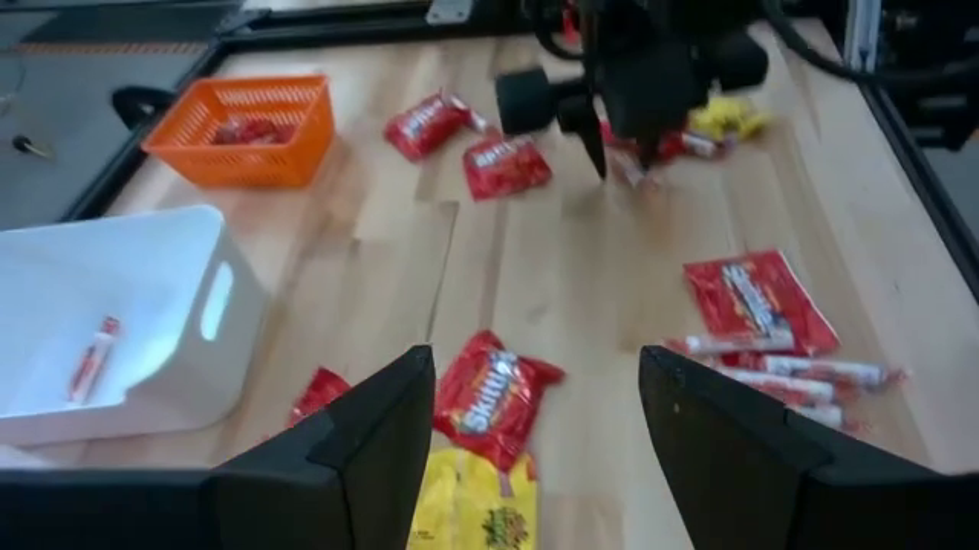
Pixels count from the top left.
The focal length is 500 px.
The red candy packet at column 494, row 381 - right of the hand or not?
nope
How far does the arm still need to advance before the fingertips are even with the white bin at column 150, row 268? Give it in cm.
26.8 cm
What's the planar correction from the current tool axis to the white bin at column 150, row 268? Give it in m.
left by 0.281 m / down by 0.068 m
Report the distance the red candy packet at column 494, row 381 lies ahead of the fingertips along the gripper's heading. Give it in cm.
18.2 cm
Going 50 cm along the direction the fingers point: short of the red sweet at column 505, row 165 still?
nope
